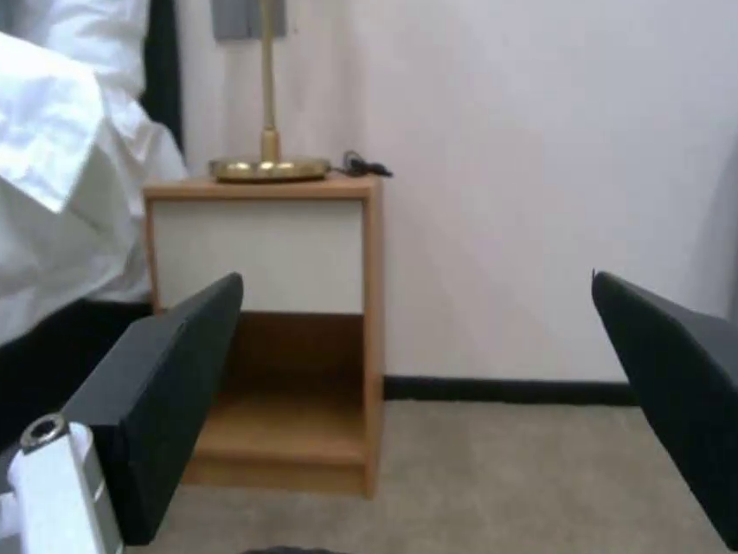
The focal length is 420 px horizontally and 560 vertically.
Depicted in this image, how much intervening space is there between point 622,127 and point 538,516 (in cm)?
66.4

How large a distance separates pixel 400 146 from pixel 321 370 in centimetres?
45.9

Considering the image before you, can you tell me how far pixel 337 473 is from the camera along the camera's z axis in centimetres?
80.8

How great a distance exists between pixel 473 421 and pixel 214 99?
2.782 feet

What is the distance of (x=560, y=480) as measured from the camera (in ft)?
2.720

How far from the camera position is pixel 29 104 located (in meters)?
0.474

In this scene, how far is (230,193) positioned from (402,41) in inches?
19.61

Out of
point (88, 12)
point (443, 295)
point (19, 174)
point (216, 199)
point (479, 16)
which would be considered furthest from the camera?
point (443, 295)

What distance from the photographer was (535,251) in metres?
1.009

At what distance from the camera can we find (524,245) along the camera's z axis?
100.9 centimetres

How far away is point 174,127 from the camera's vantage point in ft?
3.335

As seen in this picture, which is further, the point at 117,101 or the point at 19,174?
the point at 117,101

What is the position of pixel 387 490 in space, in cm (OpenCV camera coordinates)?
(3.6, 30.8, 81.4)

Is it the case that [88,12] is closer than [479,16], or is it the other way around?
[88,12]

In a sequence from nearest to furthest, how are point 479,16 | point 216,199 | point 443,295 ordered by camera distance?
point 216,199, point 479,16, point 443,295

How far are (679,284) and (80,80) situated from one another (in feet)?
3.922

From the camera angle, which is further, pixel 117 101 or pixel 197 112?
pixel 197 112

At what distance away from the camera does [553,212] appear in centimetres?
98.9

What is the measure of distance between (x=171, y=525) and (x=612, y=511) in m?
0.791

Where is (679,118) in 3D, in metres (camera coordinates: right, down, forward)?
(0.695, -0.266, 0.923)

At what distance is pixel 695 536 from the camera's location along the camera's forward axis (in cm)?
70.2

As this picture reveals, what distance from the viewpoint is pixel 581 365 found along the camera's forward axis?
3.429 ft

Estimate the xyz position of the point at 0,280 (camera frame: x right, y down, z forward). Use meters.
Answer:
(-0.417, 0.003, 0.487)
